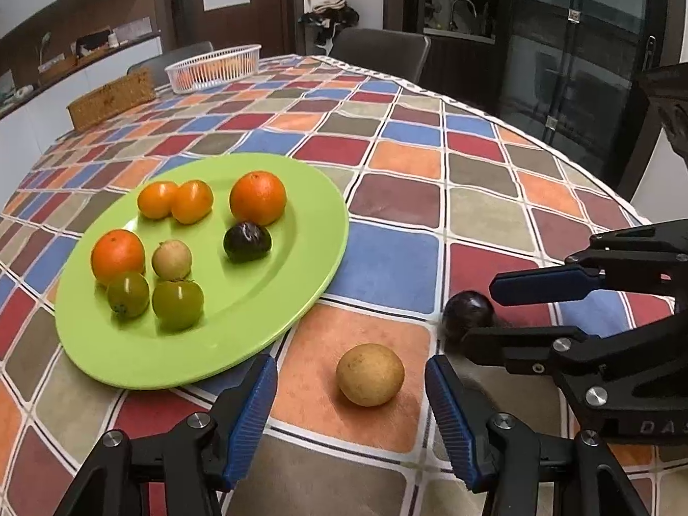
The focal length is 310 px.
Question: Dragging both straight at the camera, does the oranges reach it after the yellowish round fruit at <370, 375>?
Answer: yes

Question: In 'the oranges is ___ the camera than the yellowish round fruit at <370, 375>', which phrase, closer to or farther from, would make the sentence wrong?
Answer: closer to

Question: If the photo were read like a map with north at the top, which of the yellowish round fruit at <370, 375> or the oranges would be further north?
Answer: the oranges

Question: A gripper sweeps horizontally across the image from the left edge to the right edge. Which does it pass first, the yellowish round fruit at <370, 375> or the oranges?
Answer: the oranges

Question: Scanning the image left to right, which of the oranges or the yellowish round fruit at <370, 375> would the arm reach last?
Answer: the yellowish round fruit

